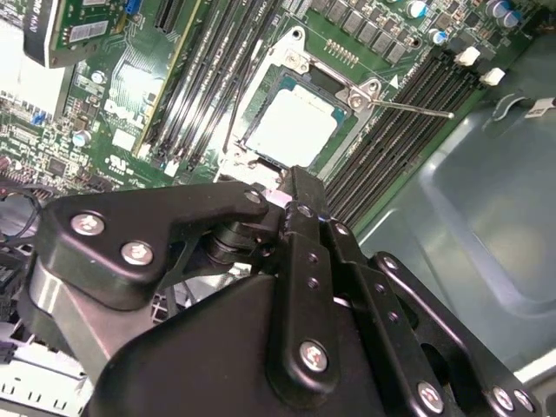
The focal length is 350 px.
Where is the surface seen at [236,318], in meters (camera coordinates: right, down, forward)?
(-0.009, 0.024, 0.073)

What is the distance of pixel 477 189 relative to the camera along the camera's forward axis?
0.19m

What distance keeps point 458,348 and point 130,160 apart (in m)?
0.23

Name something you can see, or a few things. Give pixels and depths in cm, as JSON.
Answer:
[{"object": "cpu", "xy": [292, 129], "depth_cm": 22.0}]

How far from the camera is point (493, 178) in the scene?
0.614ft

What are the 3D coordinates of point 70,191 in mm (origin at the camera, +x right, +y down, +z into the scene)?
(-156, -11, 258)

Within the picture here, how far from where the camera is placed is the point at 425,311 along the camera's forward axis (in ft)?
0.35

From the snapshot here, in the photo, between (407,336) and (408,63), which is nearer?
(407,336)

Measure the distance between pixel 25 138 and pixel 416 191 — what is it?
273 mm

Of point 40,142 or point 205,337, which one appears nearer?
point 205,337

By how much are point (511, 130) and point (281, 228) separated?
15.7 cm

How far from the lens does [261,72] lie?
0.21m

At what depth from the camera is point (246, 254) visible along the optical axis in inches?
4.52

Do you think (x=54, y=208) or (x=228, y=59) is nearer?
(x=54, y=208)

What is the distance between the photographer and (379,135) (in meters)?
0.23

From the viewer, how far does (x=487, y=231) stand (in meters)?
0.17

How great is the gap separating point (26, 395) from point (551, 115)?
1.280 feet

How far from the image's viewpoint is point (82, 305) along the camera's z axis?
0.219ft
